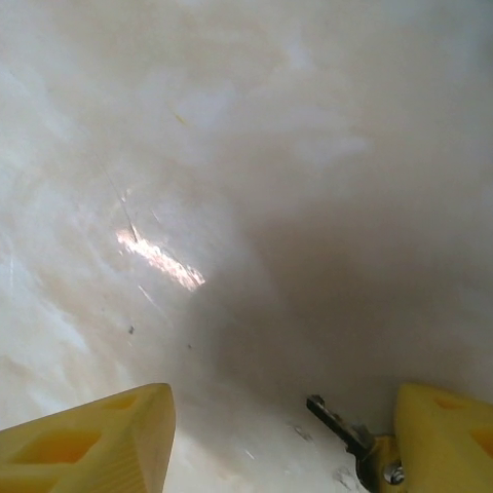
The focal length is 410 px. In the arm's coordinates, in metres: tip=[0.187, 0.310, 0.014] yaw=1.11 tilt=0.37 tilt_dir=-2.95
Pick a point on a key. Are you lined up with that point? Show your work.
Key: at (342, 423)
Spot straight below the gripper: (290, 391)
Gap right in the image ~ 0.013 m
Gap up in the image ~ -0.007 m
Image right, in the arm's axes = (cos(yaw), sin(yaw)) = (cos(1.11), sin(1.11)) = (0.445, 0.896)
Image up, in the arm's axes = (-sin(yaw), cos(yaw)) = (-0.896, 0.445)
Move = gap right * image right + gap up * image up = 0.013 * (0.445, 0.896) + (-0.007) * (-0.896, 0.445) = (0.012, 0.009) m
Goal = tip + move = (0.187, 0.310) + (0.012, 0.009) = (0.199, 0.319) m
Length of the move = sqrt(0.012**2 + 0.009**2) = 0.015 m
Lined up (within 0.02 m)? 0.015 < 0.02, so yes
